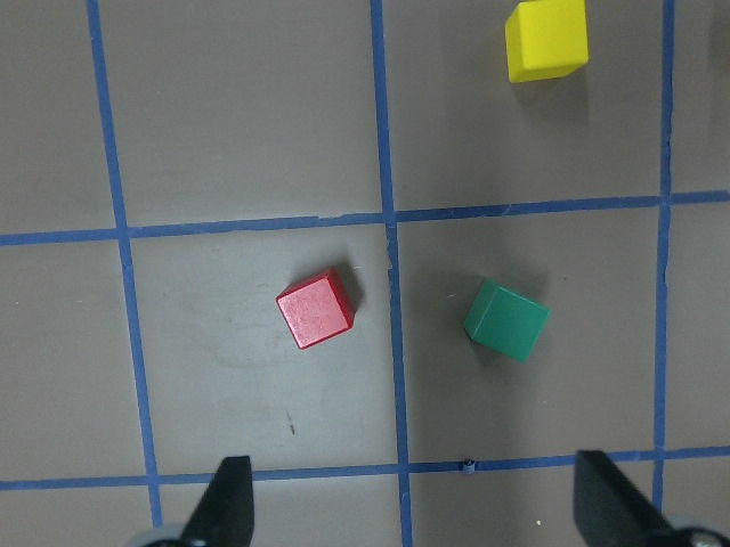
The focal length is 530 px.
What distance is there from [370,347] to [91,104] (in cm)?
32.3

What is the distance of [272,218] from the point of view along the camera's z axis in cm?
47.0

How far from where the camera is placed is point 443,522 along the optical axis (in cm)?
50.9

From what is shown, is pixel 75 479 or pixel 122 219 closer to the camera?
pixel 122 219

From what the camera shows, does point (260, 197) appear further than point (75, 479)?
No

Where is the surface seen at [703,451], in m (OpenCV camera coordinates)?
(0.315, 0.166, 0.495)

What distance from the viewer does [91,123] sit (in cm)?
45.9

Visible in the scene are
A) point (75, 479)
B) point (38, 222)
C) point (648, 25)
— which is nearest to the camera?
point (648, 25)

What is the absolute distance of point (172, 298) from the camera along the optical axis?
481 millimetres

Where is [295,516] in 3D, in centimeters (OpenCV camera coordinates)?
(-7.0, 23.3, 51.1)

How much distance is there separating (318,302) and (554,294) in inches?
8.39

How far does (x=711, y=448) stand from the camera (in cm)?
49.5

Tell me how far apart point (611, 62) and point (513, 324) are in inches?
9.36

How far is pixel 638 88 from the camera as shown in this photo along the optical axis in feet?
1.473

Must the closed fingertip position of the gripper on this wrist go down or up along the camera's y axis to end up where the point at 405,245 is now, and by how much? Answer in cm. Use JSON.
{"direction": "up", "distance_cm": 8.4}

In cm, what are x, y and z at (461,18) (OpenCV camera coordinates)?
(7.8, -21.5, 44.3)

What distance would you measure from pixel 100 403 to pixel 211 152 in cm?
25.8

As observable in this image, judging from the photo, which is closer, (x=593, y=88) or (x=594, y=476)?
(x=594, y=476)

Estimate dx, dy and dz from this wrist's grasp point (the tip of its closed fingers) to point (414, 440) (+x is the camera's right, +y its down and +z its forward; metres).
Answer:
(0.031, 0.098, 0.337)

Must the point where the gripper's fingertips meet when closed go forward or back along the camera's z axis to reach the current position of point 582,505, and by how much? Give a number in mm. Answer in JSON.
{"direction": "back", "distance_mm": 20}

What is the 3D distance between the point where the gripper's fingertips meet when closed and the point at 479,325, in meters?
0.281

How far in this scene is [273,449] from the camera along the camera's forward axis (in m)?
0.501

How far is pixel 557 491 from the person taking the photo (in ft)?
1.650

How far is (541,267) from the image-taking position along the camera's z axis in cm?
47.2

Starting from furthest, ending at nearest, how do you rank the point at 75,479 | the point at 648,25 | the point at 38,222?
the point at 75,479 > the point at 38,222 > the point at 648,25

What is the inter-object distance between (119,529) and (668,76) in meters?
0.654

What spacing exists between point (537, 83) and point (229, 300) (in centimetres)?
32.9
